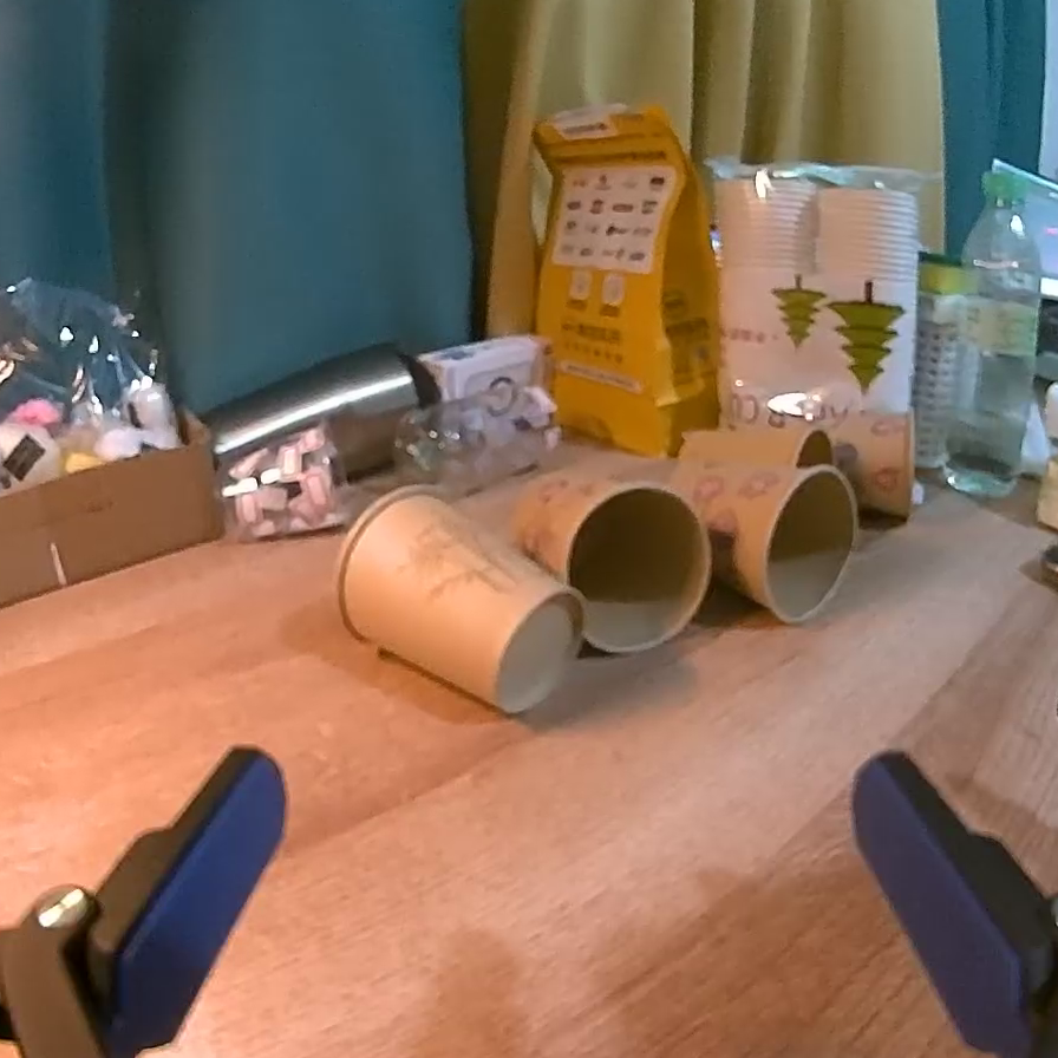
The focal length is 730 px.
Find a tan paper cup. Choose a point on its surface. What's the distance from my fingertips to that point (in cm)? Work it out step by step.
Where the fingertips would meet: pixel (561, 753), depth ≈ 13.1 cm
Tan paper cup: pixel (433, 588), depth ≈ 26.4 cm
Ahead = object depth − fingertip depth = 26.4 − 13.1 = 13.3 cm
Right of the fingertips ≈ -4.7 cm
Down from the fingertips ≈ -2.6 cm
Straight-line distance = √(ahead² + right² + down²) = √(13.3² + (-4.7)² + (-2.6)²) = 14.3 cm
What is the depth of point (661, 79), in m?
0.578
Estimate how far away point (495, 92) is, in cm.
49.4
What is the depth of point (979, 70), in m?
0.866
